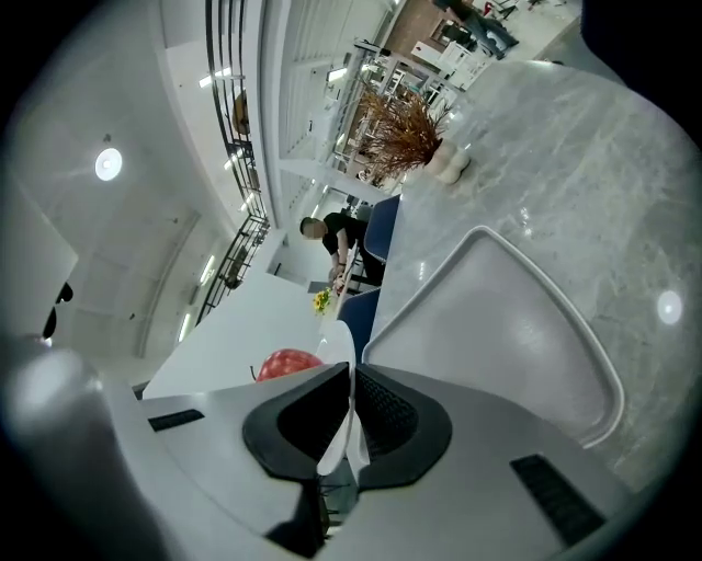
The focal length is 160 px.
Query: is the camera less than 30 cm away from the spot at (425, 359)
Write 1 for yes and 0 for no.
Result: 1
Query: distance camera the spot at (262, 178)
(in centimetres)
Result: About 267.7 cm.
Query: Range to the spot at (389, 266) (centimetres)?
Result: About 47.8 cm.
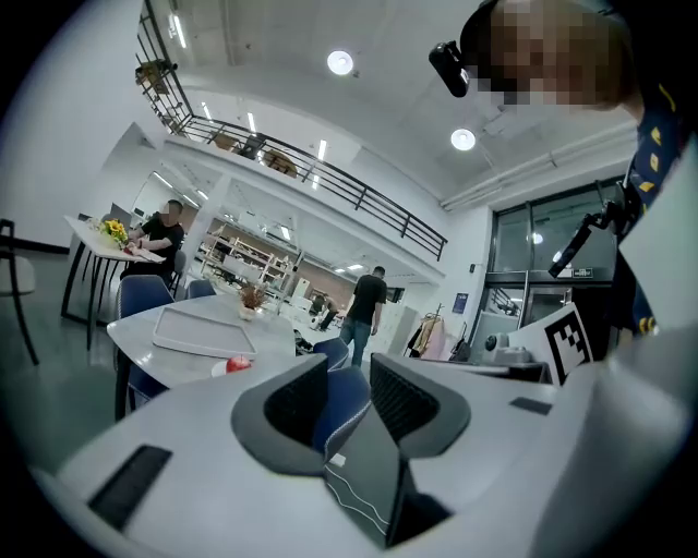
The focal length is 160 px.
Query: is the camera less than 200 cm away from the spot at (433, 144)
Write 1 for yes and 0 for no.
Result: 0
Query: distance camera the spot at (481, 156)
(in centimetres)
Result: About 270.8 cm.
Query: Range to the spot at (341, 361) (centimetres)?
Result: About 92.4 cm.
